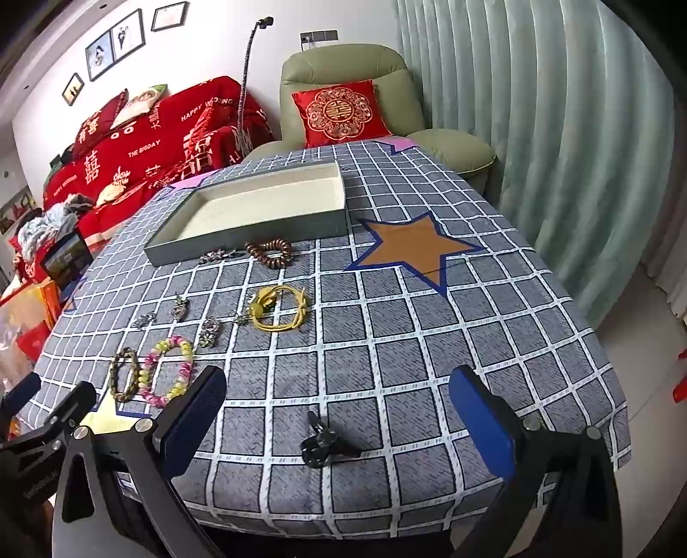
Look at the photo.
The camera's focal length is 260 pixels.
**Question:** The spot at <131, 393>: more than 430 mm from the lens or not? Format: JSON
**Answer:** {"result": false}

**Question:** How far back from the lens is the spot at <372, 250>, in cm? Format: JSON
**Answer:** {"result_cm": 28.7}

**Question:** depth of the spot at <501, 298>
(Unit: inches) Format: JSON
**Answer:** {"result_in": 8.6}

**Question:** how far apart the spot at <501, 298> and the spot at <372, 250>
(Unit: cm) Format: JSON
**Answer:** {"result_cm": 14.6}

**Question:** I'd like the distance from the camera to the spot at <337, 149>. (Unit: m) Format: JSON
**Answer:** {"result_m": 0.611}

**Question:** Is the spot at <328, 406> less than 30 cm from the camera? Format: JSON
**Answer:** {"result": true}

